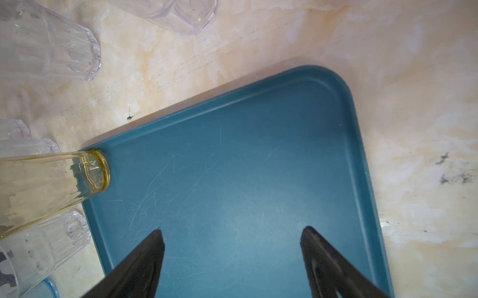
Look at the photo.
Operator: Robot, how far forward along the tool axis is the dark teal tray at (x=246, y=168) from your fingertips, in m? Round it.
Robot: 0.09
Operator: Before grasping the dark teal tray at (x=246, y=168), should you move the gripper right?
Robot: Yes.
